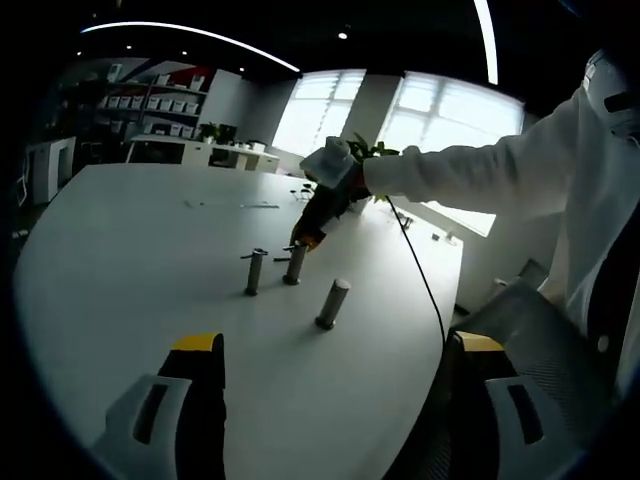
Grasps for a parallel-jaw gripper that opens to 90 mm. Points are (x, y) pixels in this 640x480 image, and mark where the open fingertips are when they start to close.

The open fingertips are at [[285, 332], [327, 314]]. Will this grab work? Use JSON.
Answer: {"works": false, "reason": "misses"}

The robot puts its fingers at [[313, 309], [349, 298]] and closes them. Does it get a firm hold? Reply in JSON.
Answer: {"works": true}

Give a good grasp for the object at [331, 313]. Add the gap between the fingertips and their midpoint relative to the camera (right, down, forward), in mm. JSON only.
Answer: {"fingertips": [[317, 296], [348, 310]], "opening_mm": 41, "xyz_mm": [0, 71, 246]}

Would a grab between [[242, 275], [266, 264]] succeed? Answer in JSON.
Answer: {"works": true}

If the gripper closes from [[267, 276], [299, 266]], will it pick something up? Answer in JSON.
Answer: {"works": false, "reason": "finger_hits_object"}

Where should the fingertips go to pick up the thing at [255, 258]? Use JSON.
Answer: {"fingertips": [[235, 276], [274, 267]]}

